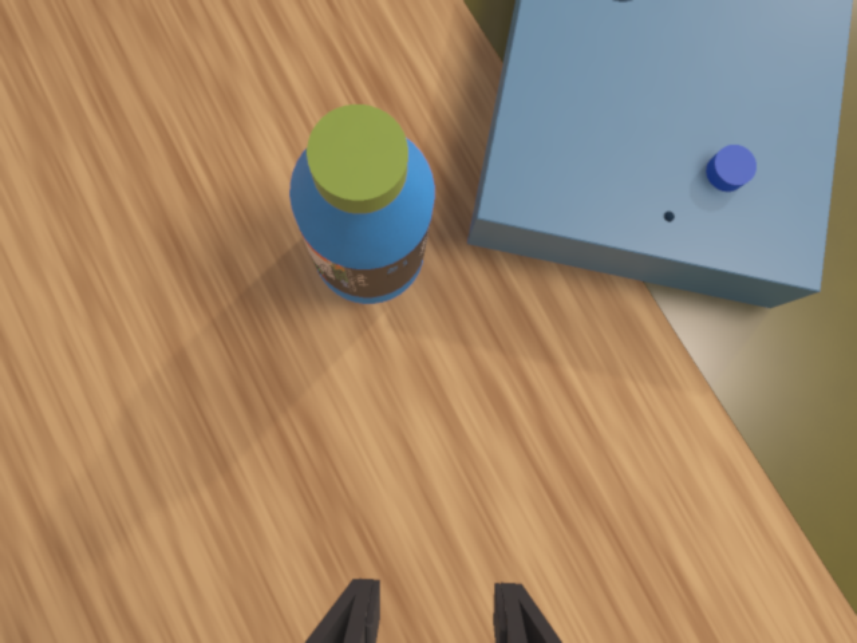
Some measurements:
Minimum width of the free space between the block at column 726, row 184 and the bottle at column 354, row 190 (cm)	1.9
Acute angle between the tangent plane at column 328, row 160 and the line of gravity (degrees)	90
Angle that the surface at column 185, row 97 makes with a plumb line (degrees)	90
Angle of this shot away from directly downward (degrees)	10
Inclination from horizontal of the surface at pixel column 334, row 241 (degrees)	62
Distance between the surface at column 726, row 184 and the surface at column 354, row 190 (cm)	16.2
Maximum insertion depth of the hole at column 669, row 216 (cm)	0.7
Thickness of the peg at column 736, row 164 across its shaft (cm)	1.7
